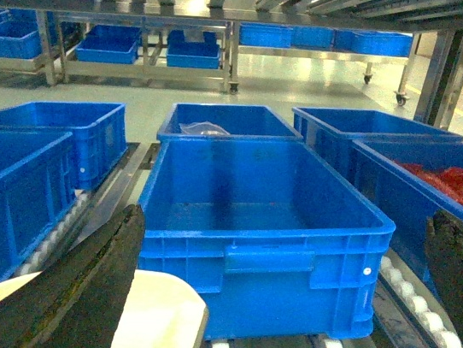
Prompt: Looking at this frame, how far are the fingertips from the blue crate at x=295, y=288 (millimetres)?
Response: It measures 360 millimetres.

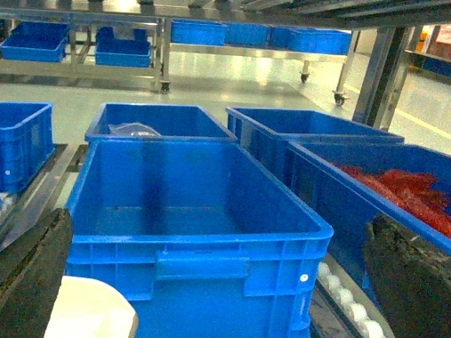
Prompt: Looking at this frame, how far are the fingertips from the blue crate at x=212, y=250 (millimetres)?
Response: It measures 311 millimetres.

